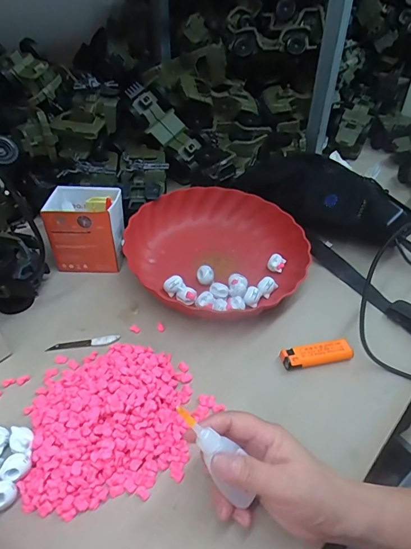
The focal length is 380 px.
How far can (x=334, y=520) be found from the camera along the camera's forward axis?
0.275 meters

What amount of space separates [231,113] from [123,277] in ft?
1.559

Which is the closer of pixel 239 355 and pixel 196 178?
pixel 239 355

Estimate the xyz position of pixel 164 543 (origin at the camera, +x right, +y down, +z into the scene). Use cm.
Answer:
(-3.3, 21.2, 30.4)

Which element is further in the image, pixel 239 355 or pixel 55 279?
pixel 55 279

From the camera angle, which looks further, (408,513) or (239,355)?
(239,355)

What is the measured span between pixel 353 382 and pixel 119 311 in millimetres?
291

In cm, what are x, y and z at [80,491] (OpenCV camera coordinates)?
(-10.4, 18.1, 32.1)

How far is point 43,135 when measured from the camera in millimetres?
582

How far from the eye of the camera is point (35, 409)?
380 millimetres

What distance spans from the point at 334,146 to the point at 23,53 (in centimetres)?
64.3

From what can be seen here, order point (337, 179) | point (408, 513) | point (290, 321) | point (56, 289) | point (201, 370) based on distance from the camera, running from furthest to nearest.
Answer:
point (337, 179) > point (56, 289) > point (290, 321) > point (201, 370) > point (408, 513)

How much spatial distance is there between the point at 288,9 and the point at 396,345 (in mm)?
798

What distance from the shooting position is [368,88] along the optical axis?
1.025 meters

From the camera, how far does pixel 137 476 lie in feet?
1.105

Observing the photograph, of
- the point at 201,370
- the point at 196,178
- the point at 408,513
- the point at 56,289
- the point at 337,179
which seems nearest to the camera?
the point at 408,513

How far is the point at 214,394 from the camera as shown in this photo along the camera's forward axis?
395mm

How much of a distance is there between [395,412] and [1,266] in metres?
0.460

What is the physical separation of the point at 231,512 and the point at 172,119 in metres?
0.634

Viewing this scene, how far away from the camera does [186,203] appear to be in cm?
60.2

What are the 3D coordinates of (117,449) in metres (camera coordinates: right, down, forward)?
(-0.078, 0.156, 0.342)

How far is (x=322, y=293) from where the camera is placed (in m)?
0.512

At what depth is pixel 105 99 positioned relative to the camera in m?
0.692
